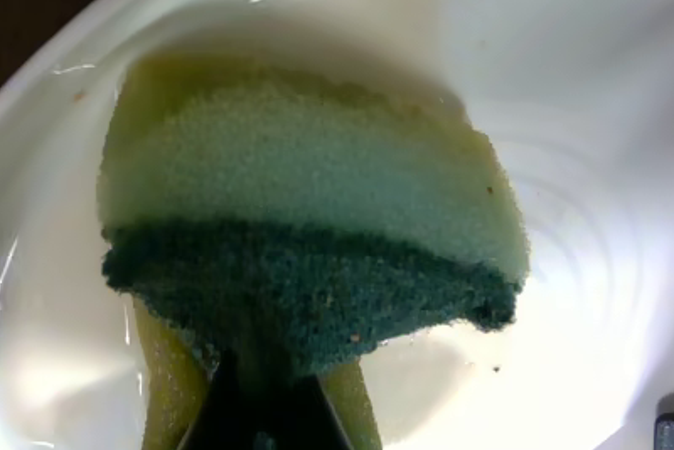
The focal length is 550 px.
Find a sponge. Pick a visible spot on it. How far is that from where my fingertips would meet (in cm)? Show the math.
Where the fingertips would meet: pixel (266, 377), depth ≈ 9.5 cm
Sponge: pixel (312, 199), depth ≈ 8.5 cm
Ahead = object depth − fingertip depth = 8.5 − 9.5 = -1.0 cm
Right of the fingertips ≈ 0.7 cm
Down from the fingertips ≈ -3.1 cm
Straight-line distance = √(ahead² + right² + down²) = √((-1.0)² + 0.7² + (-3.1)²) = 3.3 cm
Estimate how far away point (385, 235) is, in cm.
8.9
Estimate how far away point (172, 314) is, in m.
0.088
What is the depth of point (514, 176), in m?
0.109
